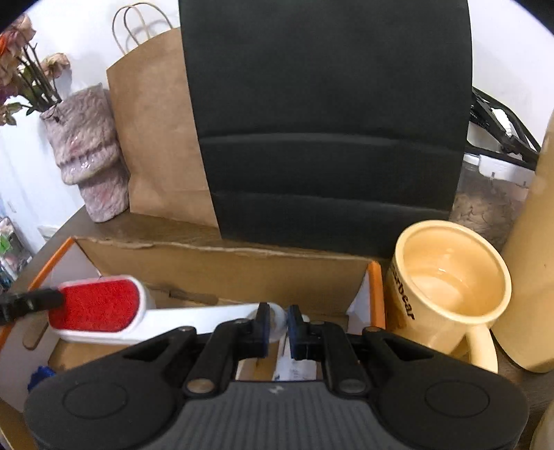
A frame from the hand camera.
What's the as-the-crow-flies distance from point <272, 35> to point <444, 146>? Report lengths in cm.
roughly 16.8 cm
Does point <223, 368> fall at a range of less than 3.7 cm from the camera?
no
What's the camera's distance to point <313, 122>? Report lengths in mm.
roughly 198 mm
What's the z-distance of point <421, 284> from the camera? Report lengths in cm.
roughly 19.3 cm
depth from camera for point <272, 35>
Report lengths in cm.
roughly 15.4 cm
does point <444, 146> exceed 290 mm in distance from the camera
no
